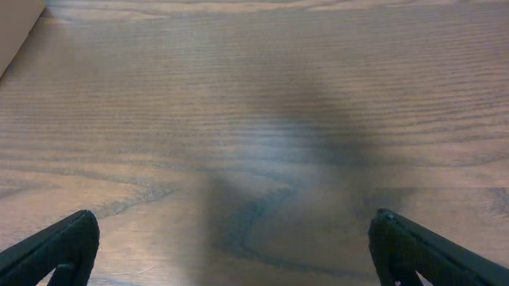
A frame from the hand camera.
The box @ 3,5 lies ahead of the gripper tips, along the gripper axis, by 211 mm.
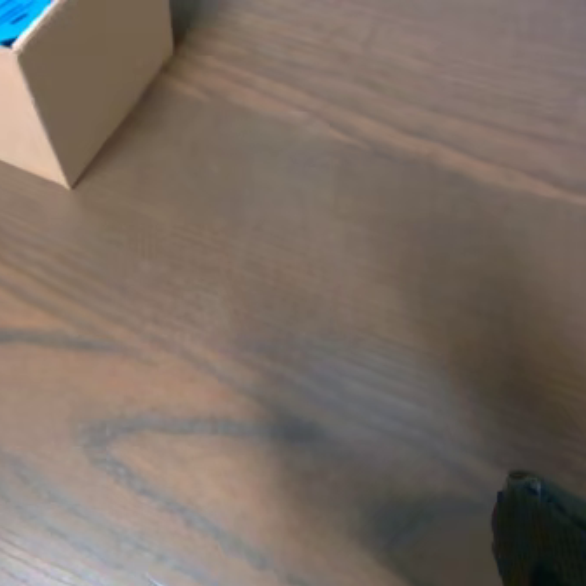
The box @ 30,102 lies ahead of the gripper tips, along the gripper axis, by 220 mm.
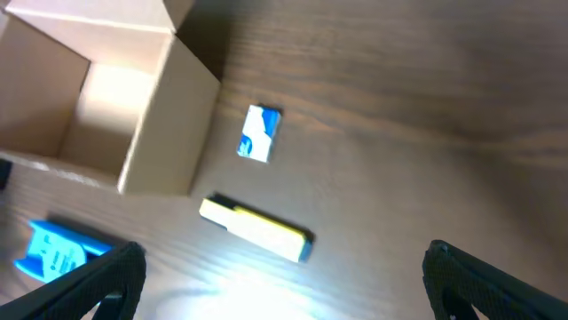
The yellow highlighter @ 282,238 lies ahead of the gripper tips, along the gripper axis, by 145 mm.
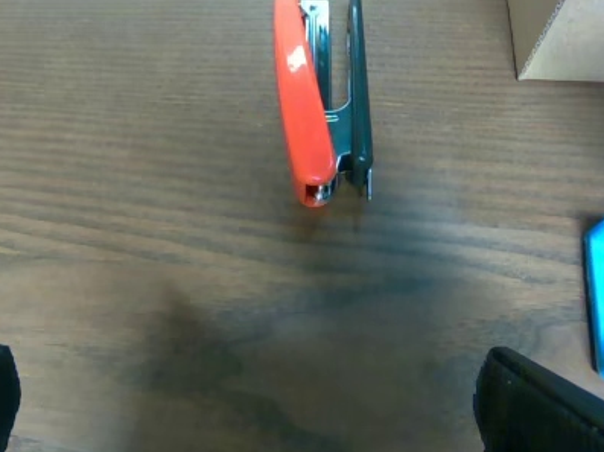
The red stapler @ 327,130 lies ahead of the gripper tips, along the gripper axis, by 105 mm.
